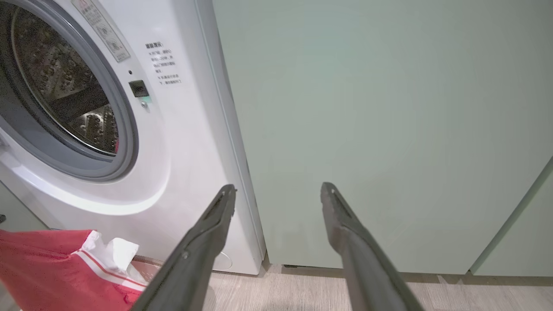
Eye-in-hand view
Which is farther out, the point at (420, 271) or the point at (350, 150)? point at (420, 271)
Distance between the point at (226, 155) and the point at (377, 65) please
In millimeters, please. 229
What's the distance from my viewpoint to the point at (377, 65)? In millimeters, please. 221
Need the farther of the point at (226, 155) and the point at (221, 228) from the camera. point at (226, 155)
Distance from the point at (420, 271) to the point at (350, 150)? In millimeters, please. 342
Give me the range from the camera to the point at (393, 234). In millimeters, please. 368
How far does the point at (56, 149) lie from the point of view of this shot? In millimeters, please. 424
